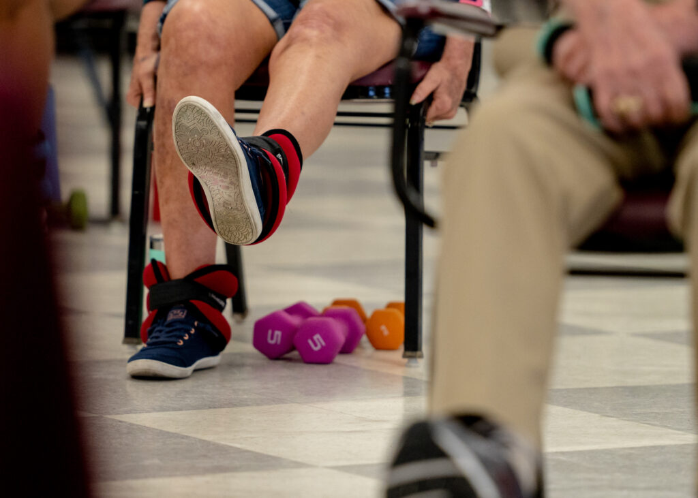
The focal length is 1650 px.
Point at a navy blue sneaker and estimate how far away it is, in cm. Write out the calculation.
Pixel: (221, 170)
Edge pixels: (189, 96), (253, 241)
Size in the image = √((253 - 189)² + (241 - 96)²) = 158 px
Physical size ≈ 22.3 cm
Distance from the camera = focal length × physical size / size in the image = 1650 × 22.3 / 158 = 232.9 cm
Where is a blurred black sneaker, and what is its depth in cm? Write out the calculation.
Pixel: (464, 462)
Edge pixels: (395, 459), (540, 464)
Size in the image = √((540 - 395)² + (464 - 459)²) = 145 px
Physical size ≈ 15.0 cm
Distance from the camera = focal length × physical size / size in the image = 1650 × 15.0 / 145 = 170.7 cm
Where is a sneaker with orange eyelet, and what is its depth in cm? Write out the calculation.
Pixel: (178, 345)
Edge pixels: (126, 370), (215, 328)
Size in the image = √((215 - 126)² + (370 - 328)²) = 98 px
Physical size ≈ 15.7 cm
Distance from the camera = focal length × physical size / size in the image = 1650 × 15.7 / 98 = 264.3 cm
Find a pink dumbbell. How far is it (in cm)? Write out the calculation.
Pixel: (328, 334)
Edge pixels: (298, 351), (360, 319)
Size in the image = √((360 - 298)² + (351 - 319)²) = 70 px
Physical size ≈ 11.8 cm
Distance from the camera = focal length × physical size / size in the image = 1650 × 11.8 / 70 = 278.1 cm
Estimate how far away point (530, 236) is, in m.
1.748
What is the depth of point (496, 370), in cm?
172.7
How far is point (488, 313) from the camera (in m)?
1.735
